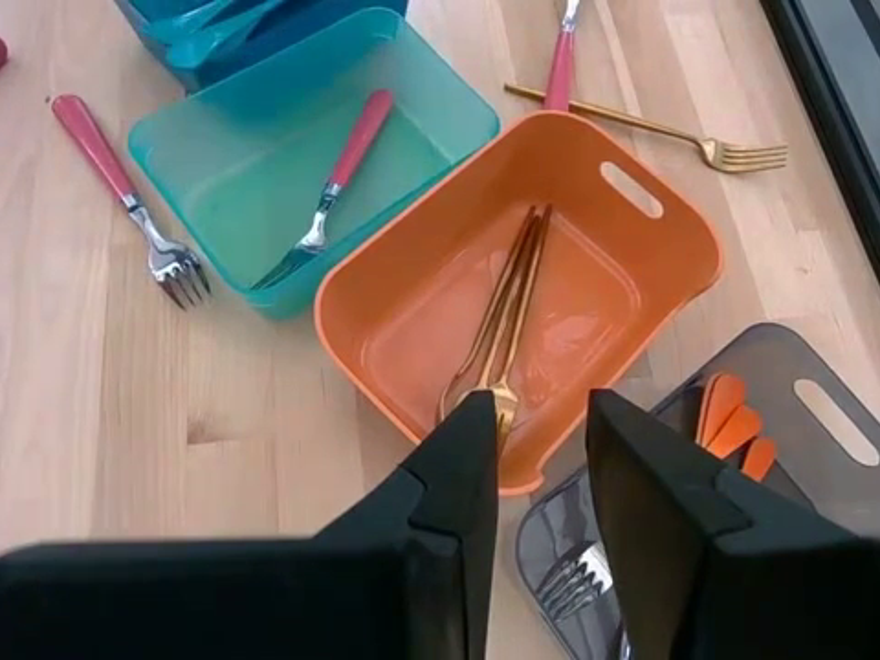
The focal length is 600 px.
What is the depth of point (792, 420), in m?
0.343
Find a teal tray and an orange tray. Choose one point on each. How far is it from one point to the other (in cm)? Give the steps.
Teal tray: at (237, 149), depth ~ 38.7 cm
Orange tray: at (629, 263), depth ~ 39.1 cm
Offset in the image plane ~ 26.8 cm
Depth offset = 39.1 - 38.7 = 0.4 cm
Total distance = sqrt(offset in the image plane**2 + depth offset**2) = sqrt(26.8**2 + 0.4**2) = 26.8 cm
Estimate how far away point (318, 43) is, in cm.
36.6
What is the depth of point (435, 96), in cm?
39.6
